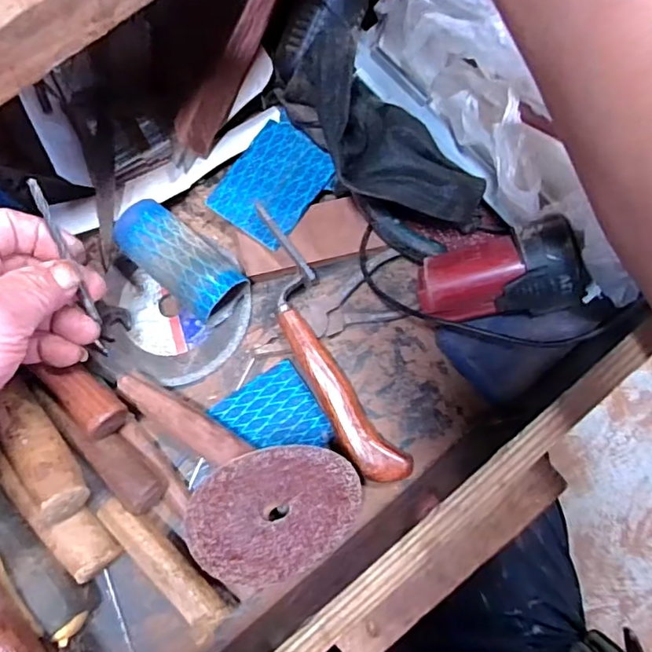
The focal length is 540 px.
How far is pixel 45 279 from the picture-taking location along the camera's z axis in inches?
10.85

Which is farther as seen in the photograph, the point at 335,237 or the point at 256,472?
the point at 335,237

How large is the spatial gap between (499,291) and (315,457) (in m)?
0.13

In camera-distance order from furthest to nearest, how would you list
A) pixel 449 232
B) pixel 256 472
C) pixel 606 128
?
pixel 449 232 > pixel 256 472 > pixel 606 128

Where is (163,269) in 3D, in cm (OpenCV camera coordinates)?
(-9.8, -3.4, 32.9)

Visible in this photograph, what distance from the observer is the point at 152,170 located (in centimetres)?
38.0

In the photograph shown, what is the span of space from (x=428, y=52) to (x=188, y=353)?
0.784ft

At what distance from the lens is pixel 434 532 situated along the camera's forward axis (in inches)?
8.91

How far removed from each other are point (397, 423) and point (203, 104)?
238 millimetres

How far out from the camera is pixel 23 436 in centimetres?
30.1

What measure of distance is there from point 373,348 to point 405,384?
1.21 inches

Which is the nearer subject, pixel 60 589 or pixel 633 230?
pixel 633 230

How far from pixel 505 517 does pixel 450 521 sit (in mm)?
46

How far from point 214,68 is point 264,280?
137 millimetres

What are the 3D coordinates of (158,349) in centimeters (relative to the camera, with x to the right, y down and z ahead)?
(-10.9, 1.5, 35.3)

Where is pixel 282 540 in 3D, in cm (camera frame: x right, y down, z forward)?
(-2.5, 12.2, 30.9)

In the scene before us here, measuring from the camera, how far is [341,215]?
14.19 inches

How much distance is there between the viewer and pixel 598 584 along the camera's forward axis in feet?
2.60

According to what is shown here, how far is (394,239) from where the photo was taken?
33.7cm

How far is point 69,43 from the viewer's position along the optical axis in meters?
0.26

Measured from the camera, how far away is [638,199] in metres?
0.18

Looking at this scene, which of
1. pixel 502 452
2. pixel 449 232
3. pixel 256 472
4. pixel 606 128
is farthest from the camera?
pixel 449 232
